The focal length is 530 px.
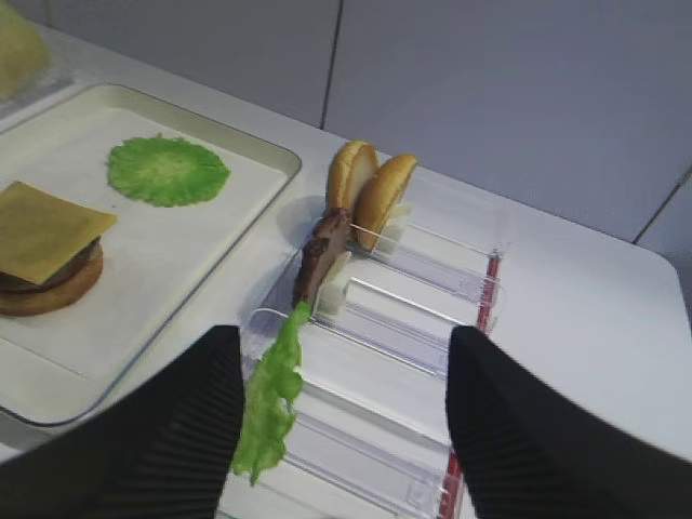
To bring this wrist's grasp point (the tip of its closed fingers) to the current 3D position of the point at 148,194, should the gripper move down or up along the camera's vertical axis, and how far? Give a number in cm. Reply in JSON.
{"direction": "up", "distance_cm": 7.2}

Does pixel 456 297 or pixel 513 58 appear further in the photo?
pixel 513 58

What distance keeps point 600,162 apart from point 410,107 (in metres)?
0.22

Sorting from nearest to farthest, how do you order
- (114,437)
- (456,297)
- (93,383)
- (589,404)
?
(114,437) < (93,383) < (589,404) < (456,297)

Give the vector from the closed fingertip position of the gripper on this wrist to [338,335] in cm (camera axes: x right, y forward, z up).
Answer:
(-0.8, 30.9, -5.1)

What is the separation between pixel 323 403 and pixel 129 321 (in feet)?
0.52

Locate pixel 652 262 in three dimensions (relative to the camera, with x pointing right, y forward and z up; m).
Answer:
(0.346, 0.606, -0.022)

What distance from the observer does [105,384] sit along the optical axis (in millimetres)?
356

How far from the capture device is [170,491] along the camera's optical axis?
3.02 inches

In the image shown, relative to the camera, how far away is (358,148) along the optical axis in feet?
1.54

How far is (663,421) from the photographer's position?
438mm

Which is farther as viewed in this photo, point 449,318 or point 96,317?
point 449,318

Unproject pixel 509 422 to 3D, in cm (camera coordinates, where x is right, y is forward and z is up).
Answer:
(2.5, 8.2, -2.8)

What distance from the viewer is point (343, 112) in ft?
2.14

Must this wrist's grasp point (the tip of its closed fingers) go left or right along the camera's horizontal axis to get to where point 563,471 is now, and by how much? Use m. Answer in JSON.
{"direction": "right", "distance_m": 0.026}

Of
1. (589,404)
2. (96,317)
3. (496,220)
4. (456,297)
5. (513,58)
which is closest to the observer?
(96,317)

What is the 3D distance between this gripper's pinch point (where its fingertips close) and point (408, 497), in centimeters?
26.7

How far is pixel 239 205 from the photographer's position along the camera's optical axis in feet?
1.72

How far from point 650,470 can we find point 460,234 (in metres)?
0.52

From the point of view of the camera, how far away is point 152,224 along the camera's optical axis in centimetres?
47.9

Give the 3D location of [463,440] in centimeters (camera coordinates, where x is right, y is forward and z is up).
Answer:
(2.3, 10.7, -4.0)

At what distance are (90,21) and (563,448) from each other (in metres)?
0.81

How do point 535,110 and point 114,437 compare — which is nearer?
point 114,437

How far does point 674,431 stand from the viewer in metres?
0.43

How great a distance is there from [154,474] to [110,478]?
1.0 centimetres

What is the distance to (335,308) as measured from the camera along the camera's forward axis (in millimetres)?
430

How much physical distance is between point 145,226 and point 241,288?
0.11 metres
